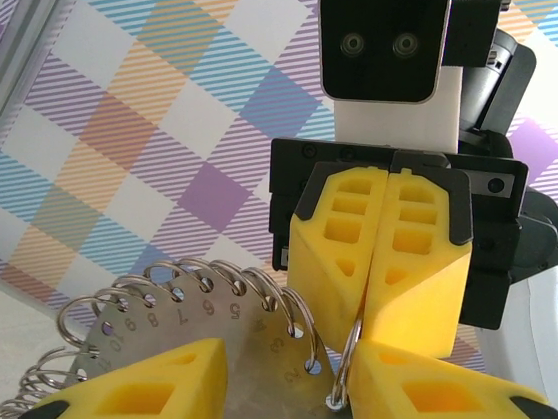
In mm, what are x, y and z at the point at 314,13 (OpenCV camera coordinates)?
(49, -270, 537)

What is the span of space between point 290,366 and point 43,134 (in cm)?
63.5

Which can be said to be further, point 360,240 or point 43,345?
point 43,345

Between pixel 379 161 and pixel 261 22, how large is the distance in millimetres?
463

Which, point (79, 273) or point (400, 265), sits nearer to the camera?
point (400, 265)

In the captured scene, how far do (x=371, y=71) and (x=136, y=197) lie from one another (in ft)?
1.84

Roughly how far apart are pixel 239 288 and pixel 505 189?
0.379 feet

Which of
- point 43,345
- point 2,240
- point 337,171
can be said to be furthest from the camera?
point 2,240

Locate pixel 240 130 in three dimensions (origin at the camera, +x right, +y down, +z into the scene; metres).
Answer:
(-0.058, -0.120, 0.596)

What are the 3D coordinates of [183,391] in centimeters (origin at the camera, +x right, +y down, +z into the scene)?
(-1.6, 3.1, 6.7)

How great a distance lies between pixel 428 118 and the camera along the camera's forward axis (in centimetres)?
16.1

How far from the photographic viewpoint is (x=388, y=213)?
11.6 cm

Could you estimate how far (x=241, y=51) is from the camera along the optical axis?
0.56m

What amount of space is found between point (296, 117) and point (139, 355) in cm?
51.2

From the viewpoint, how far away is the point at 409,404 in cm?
6.3

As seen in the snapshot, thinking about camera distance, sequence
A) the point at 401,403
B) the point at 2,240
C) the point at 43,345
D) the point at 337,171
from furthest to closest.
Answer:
the point at 2,240, the point at 43,345, the point at 337,171, the point at 401,403

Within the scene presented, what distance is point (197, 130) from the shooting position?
0.60 meters

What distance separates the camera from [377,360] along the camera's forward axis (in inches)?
3.00

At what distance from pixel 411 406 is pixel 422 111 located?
5.00 inches

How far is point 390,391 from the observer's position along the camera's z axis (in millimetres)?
65

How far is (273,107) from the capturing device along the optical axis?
1.914 ft

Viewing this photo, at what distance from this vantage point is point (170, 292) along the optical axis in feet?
0.35

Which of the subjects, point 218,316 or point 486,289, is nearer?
point 218,316
